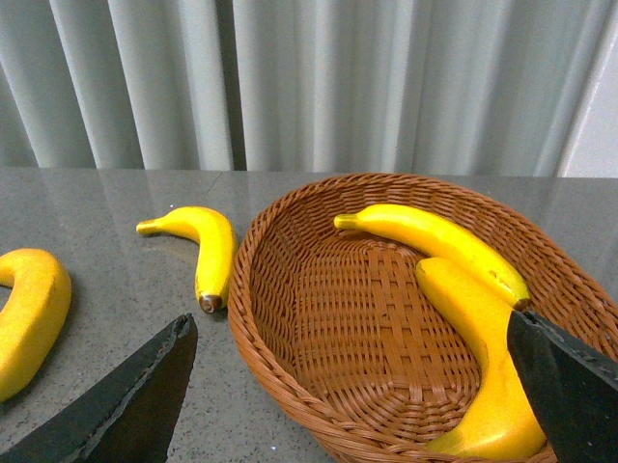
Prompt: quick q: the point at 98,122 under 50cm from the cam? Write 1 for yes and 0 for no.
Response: 0

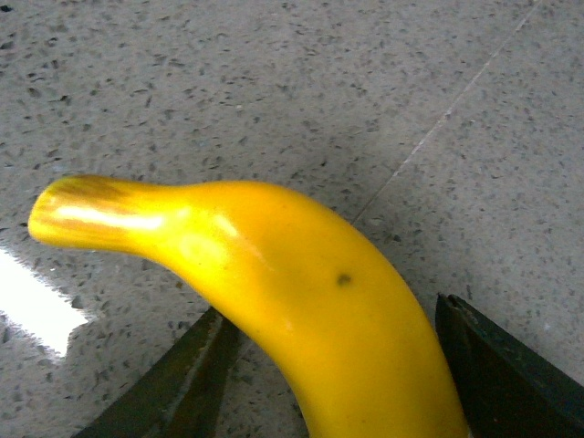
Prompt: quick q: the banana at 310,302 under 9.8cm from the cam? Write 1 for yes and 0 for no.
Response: 1

